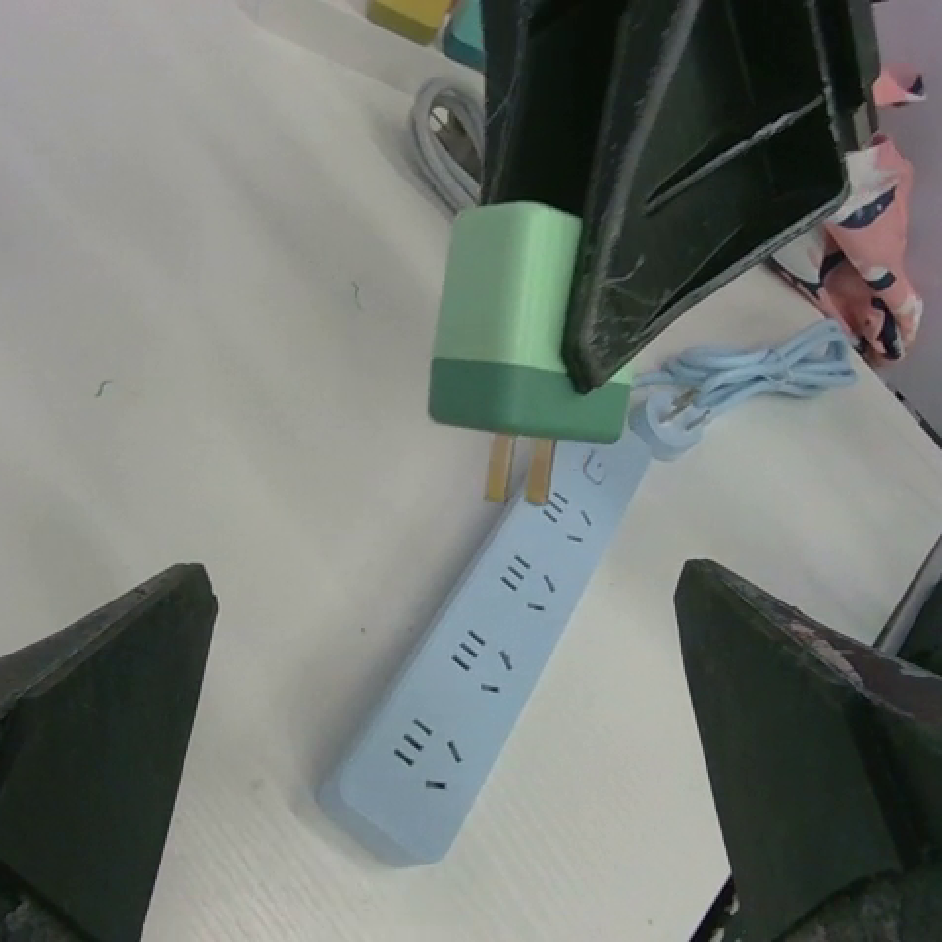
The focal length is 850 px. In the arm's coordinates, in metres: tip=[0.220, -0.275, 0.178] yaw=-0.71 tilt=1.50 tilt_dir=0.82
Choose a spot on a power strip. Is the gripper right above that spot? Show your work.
Power strip: pixel (403, 785)
Going straight down, the gripper lands at: (215, 796)
Error right in the image ≈ 0.053 m
Error up in the image ≈ 0.004 m
Image right, in the arm's axes = (cos(yaw), sin(yaw)) = (cos(-0.71), sin(-0.71)) = (0.758, -0.652)
Image up, in the arm's axes = (-sin(yaw), cos(yaw)) = (0.652, 0.758)
Move = error right · image right + error up · image up = 0.053 · (0.758, -0.652) + 0.004 · (0.652, 0.758) = (0.043, -0.032) m
Target = tip + move = (0.220, -0.275) + (0.043, -0.032) = (0.263, -0.307) m
Length of the move = √(0.043² + (-0.032)²) = 0.054 m
Lined up (within 0.02 m)? 0.054 ≥ 0.02, so no
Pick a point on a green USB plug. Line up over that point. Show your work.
Green USB plug: pixel (501, 391)
Going straight down, the gripper lands at: (215, 796)
Error right in the image ≈ 0.006 m
Error up in the image ≈ 0.036 m
Image right, in the arm's axes = (cos(yaw), sin(yaw)) = (cos(-0.71), sin(-0.71)) = (0.758, -0.652)
Image up, in the arm's axes = (-sin(yaw), cos(yaw)) = (0.652, 0.758)
Move = error right · image right + error up · image up = 0.006 · (0.758, -0.652) + 0.036 · (0.652, 0.758) = (0.028, 0.023) m
Target = tip + move = (0.220, -0.275) + (0.028, 0.023) = (0.248, -0.252) m
Length of the move = √(0.028² + 0.023²) = 0.036 m
Lined up before moving (within 0.02 m)? 0.036 ≥ 0.02, so no
